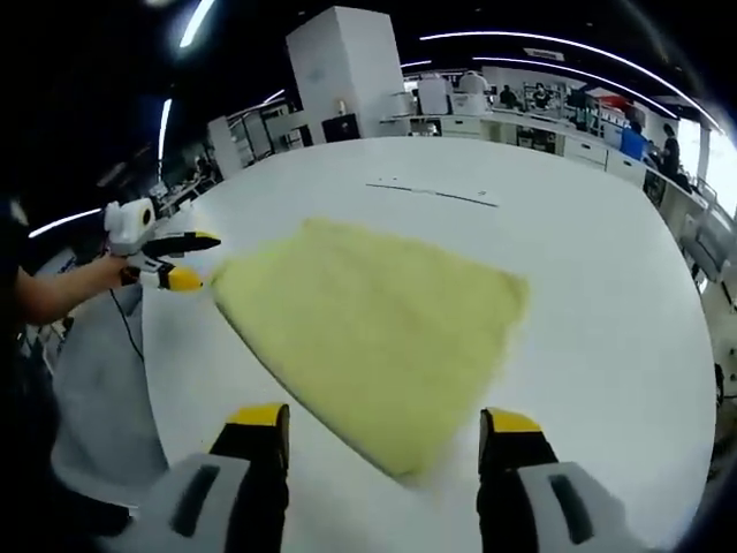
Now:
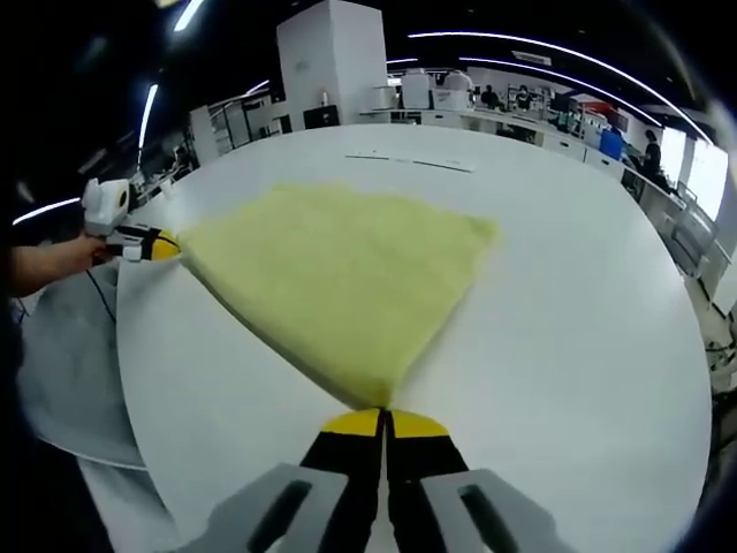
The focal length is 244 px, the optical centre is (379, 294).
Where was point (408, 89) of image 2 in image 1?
[425, 95]
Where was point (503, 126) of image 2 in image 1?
[523, 128]
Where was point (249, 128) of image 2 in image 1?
[269, 137]
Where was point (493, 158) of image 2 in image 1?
[518, 182]
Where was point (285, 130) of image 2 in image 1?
[305, 142]
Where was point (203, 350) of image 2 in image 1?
hidden
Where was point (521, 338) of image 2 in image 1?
hidden
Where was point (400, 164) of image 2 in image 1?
[424, 196]
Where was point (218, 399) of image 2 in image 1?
hidden
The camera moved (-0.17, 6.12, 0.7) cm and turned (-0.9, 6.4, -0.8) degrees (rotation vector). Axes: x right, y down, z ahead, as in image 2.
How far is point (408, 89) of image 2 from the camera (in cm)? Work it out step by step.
Match in image 1: (425, 95)
Lens distortion: too large to triangulate
Depth by eye ≈ 172.4 cm
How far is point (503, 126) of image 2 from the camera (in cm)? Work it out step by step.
Match in image 1: (523, 128)
Lens distortion: too large to triangulate
Depth by eye ≈ 322.0 cm
